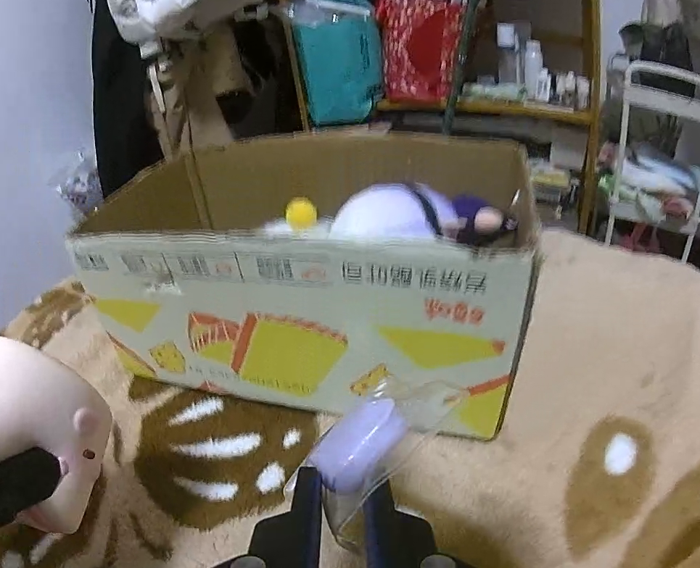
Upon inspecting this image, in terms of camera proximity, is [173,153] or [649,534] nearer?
[649,534]

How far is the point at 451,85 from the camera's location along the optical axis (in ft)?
2.795

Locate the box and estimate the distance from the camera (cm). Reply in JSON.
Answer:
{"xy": [306, 314], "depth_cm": 19.7}

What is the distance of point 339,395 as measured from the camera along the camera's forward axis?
0.226 meters

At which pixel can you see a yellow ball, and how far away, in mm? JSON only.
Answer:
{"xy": [302, 213], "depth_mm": 232}

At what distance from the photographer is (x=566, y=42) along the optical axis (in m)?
0.912

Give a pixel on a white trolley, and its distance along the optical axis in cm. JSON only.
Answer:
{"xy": [661, 147], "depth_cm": 83.4}

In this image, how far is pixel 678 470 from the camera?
0.591ft

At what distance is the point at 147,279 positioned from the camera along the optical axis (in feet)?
0.697

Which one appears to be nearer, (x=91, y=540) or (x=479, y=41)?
(x=91, y=540)

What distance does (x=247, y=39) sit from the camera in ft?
3.450

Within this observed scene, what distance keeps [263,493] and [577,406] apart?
18.4 cm

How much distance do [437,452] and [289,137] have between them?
227 millimetres

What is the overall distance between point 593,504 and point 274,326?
0.591ft

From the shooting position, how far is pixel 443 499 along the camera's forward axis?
19.5 centimetres

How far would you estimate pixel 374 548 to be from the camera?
8.1 centimetres

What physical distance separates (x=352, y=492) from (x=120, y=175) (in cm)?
110.8

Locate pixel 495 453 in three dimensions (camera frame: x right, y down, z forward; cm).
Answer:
(7.7, 8.6, 21.2)

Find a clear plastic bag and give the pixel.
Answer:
[362,446]

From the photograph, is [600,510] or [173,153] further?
[173,153]

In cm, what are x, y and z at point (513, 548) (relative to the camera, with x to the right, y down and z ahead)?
(7.6, 11.7, 16.7)
